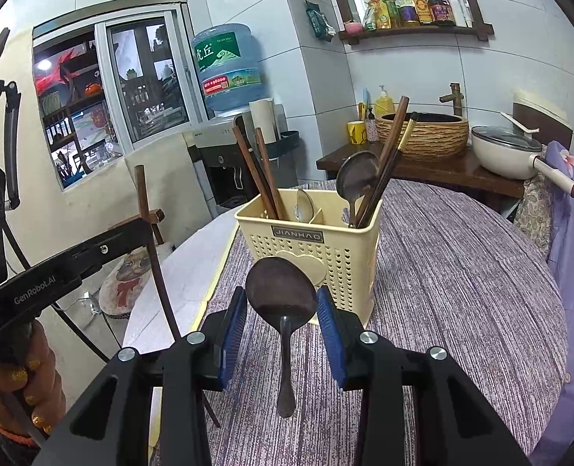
Prompt: The dark wooden spoon seen at (280, 288) is how far from the camera?
(a) 121 millimetres (b) 191 millimetres
Response: a

Prompt: How far off is the point at (254, 58) from whoever took this picture?
(a) 439 millimetres (b) 790 millimetres
Response: b

Prompt: What's the range from the camera to the cream perforated plastic utensil caddy seen at (319, 253)?
(a) 215 millimetres (b) 328 millimetres
Response: a

Prompt: What depth does the camera see the purple striped cloth seen at (455, 276) at?
(a) 158 millimetres (b) 527 millimetres (c) 86 millimetres (d) 288 millimetres
Response: d

Prompt: The point at (217, 414): less than 340 millimetres from camera?
(a) Yes (b) No
Response: a

Prompt: What distance is there between the point at (410, 160) and the dark wooden spoon seen at (280, 288)?
(a) 789 millimetres (b) 1615 millimetres (c) 386 millimetres (d) 3305 millimetres
Response: a

